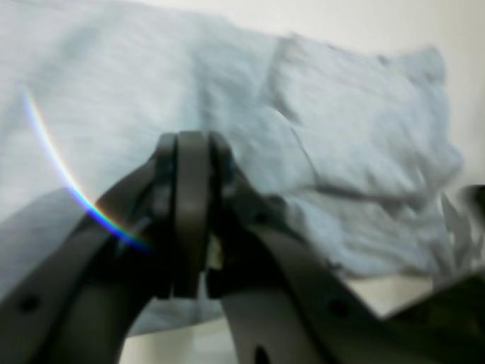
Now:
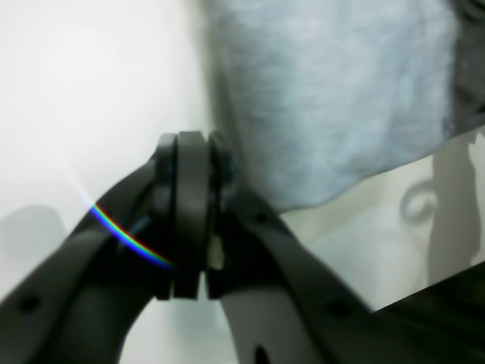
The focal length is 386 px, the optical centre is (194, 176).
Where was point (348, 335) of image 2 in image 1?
on the gripper
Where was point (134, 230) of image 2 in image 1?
on the gripper
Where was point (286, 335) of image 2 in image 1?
on the gripper
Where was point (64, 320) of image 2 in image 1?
on the gripper
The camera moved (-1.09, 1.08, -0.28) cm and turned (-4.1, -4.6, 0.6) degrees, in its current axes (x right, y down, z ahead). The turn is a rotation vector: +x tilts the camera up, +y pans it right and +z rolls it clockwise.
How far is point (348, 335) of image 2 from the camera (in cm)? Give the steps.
In image 1: it moves with the camera, so can't triangulate
Depth by eye ≈ 5.8 cm
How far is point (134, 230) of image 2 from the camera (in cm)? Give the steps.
In image 1: it moves with the camera, so can't triangulate
Depth by eye ≈ 8.7 cm
